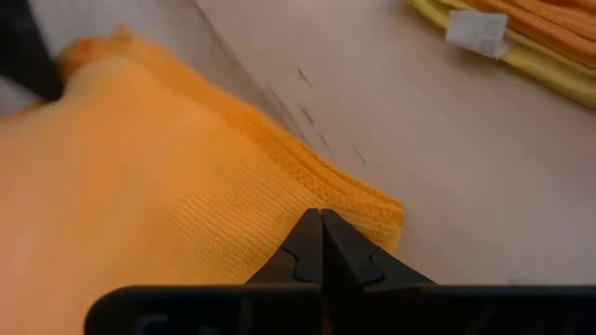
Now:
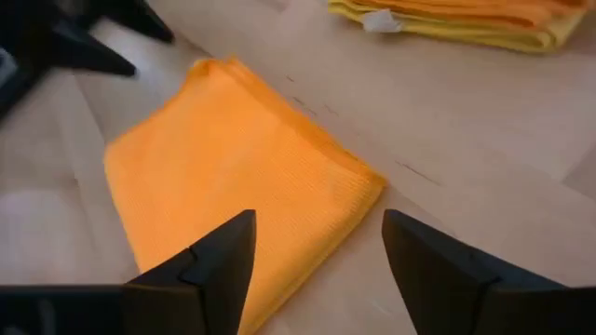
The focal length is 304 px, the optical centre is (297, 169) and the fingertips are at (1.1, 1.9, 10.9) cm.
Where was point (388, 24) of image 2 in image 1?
[490, 43]
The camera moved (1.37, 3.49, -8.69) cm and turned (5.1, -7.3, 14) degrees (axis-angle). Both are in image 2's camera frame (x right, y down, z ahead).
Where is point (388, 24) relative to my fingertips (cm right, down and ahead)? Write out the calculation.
Match in image 1: (490, 43)
Lens distortion: small
Without the rotation = (490, 43) rotated by (-5.1, 7.3, -14) degrees = (503, 15)
Disparity in x = 503 - 388 = 115 px
Pixels from centre = 503 - 297 = 206 px
Depth = (focal length · move right - pixels from centre · move ahead) / disparity = (304 · 1.37 - 206 · (-8.69)) / 115 = (416.48 - (-1790.14)) / 115 = 2206.62 / 115 = 19.2 cm
Right of the camera = (x - centre x) · depth / focal length = (388 - 297) · 19.2 / 304 = 5.7 cm
Down from the camera = (y - centre y) · depth / focal length = (24 - 169) · 19.2 / 304 = -9.2 cm
From the fingertips = (right, down, depth) - fingertips = (5.7, -9.2, 19.2) - (1.1, 1.9, 10.9) = (4.6, -11.1, 8.3) cm
Would closing now pinch that exact spot? no
